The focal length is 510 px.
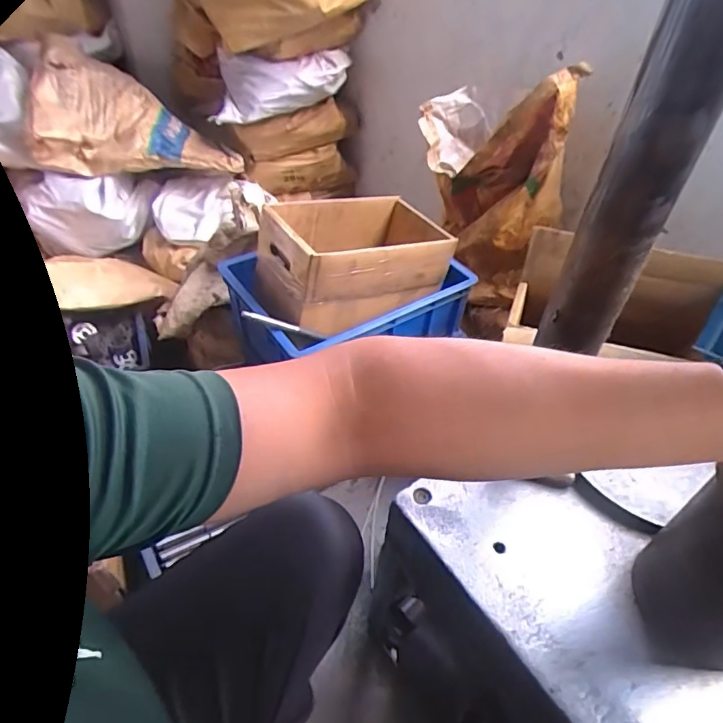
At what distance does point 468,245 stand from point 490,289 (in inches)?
5.16

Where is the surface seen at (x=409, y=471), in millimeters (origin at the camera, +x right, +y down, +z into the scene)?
(33, 77, 358)

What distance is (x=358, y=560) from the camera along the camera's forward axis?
0.557 m

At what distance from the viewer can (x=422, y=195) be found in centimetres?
165.8

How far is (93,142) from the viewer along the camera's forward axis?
1.472m

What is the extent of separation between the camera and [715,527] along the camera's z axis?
455mm

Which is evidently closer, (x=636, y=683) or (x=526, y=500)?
(x=636, y=683)

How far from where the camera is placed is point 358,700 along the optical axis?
859 mm

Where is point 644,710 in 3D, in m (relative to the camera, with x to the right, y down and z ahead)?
(0.258, 0.319, 0.468)

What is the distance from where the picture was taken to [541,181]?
3.332 feet

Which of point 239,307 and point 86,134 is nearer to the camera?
point 239,307

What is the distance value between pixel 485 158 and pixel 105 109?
1.159 m

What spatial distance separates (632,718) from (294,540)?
348 mm

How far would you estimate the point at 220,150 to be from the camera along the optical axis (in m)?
1.527

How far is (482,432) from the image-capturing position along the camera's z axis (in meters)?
0.327

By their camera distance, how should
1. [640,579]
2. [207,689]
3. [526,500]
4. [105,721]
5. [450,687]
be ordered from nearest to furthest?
[105,721]
[207,689]
[640,579]
[526,500]
[450,687]

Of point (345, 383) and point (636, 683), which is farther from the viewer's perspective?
point (636, 683)

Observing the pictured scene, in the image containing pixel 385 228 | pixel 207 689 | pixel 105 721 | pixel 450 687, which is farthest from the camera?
pixel 385 228

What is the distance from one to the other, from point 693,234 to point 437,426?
93.1 centimetres

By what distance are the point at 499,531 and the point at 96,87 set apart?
163.5 centimetres

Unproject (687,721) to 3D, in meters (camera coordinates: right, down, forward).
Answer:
(0.297, 0.328, 0.468)

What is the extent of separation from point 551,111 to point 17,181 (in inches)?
56.94

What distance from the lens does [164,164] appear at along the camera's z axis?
4.941 ft
